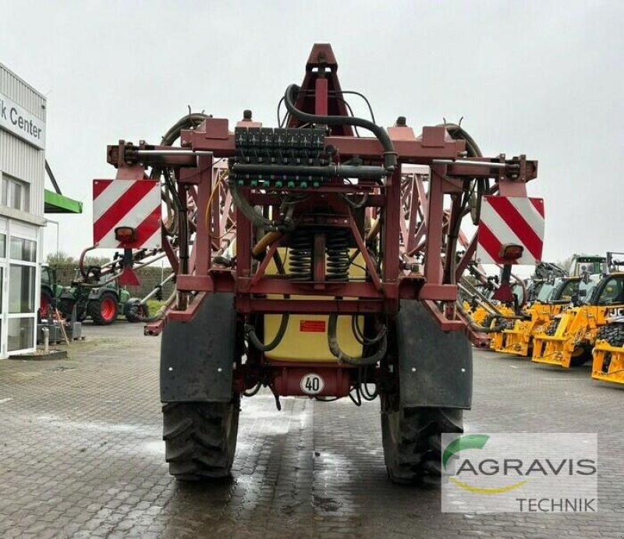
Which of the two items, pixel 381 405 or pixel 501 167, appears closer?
pixel 501 167

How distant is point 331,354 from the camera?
4.81 metres

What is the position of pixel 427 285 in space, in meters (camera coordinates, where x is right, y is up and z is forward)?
(0.76, -0.11, 4.53)

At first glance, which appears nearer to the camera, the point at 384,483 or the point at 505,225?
the point at 505,225

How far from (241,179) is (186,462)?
7.20ft

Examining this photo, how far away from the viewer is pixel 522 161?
445 centimetres

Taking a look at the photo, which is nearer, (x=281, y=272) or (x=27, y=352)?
(x=281, y=272)

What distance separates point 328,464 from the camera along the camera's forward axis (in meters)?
6.14

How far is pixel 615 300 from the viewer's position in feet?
48.7

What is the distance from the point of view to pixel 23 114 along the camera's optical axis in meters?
14.8

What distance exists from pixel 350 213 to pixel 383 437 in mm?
2457

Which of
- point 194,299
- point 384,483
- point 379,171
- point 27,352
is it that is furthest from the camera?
point 27,352

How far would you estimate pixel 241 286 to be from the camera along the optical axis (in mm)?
4559

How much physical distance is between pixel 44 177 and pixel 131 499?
41.4 feet

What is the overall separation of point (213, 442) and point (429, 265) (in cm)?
196

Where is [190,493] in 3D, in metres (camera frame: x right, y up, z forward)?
(-0.90, -1.67, 5.12)

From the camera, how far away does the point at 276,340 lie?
15.3 ft

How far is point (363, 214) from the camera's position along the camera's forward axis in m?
5.24

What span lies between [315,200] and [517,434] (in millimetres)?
4552

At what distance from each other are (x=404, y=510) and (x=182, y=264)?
236 centimetres

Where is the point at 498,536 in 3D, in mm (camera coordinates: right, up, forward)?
(1177, -1688, 4352)

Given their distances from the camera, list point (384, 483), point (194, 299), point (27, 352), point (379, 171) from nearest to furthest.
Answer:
point (379, 171) < point (194, 299) < point (384, 483) < point (27, 352)

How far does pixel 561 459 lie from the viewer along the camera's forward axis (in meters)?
6.43
